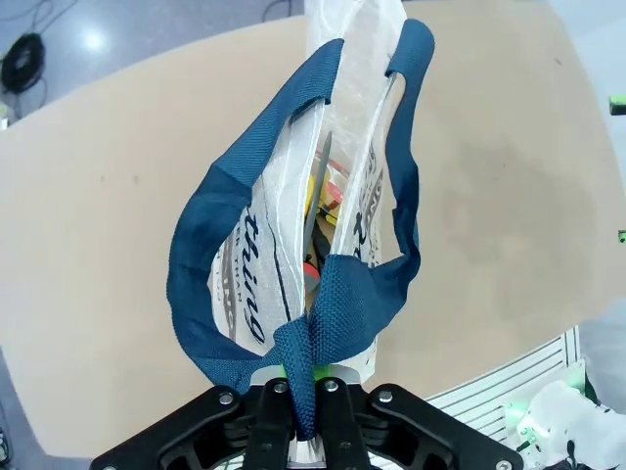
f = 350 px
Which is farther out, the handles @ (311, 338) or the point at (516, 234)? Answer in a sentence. Of the handles @ (311, 338) and the point at (516, 234), the one farther from the camera is the point at (516, 234).
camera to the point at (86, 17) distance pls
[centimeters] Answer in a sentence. In this image, the depth of the point at (86, 17) is roughly 129.9 centimeters.
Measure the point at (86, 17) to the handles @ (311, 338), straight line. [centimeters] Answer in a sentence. The distance from the point at (86, 17) to the handles @ (311, 338) is 201.3 centimeters.
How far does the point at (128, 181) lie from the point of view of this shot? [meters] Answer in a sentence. The camera sees the point at (128, 181) at a depth of 0.421 meters.
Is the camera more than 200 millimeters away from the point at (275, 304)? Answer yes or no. No
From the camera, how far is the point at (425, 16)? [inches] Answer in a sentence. Looking through the camera, the point at (425, 16) is about 18.4 inches away.
